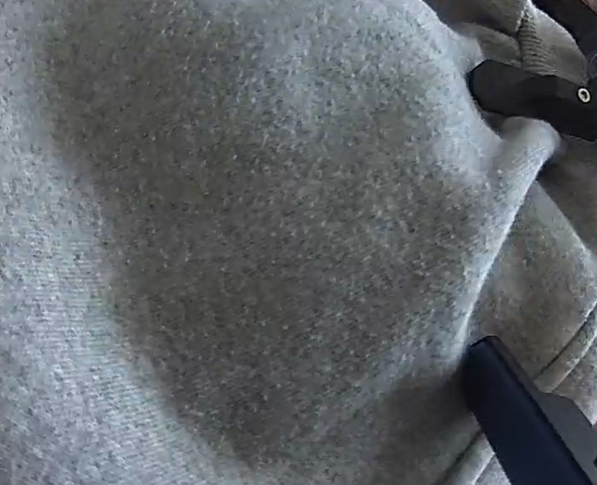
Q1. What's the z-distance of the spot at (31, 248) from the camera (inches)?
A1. I'd say 3.3 inches.

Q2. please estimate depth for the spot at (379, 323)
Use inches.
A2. 4.0 inches from the camera.

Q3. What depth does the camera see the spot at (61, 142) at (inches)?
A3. About 3.9 inches from the camera.

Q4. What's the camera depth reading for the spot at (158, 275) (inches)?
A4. It's roughly 3.8 inches from the lens.

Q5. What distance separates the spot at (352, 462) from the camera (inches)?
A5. Somewhere near 3.9 inches.

